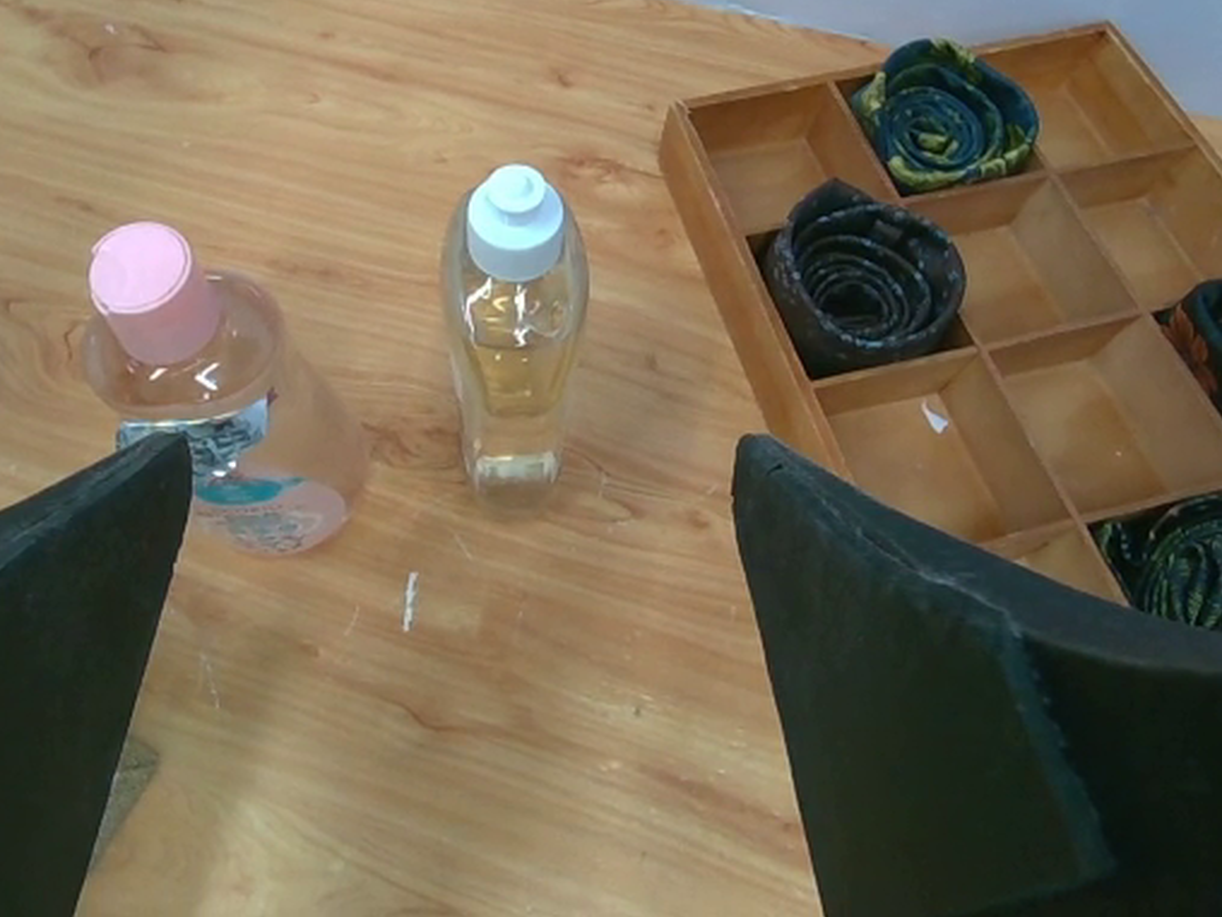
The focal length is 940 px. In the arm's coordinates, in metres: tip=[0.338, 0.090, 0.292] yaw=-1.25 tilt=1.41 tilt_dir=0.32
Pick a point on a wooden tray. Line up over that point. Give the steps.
Wooden tray: at (1059, 415)
Going straight down, the gripper lands at: (473, 730)
Error right in the image ≈ 0.283 m
Error up in the image ≈ 0.141 m
Image right, in the arm's axes = (cos(yaw), sin(yaw)) = (cos(-1.25), sin(-1.25)) = (0.315, -0.949)
Image up, in the arm's axes = (-sin(yaw), cos(yaw)) = (0.949, 0.315)
Move = error right · image right + error up · image up = 0.283 · (0.315, -0.949) + 0.141 · (0.949, 0.315) = (0.223, -0.224) m
Goal = tip + move = (0.338, 0.090) + (0.223, -0.224) = (0.561, -0.134) m
Distance to move = √(0.223² + (-0.224)²) = 0.316 m
Lined up before moving (within 0.02 m)? 0.316 ≥ 0.02, so no
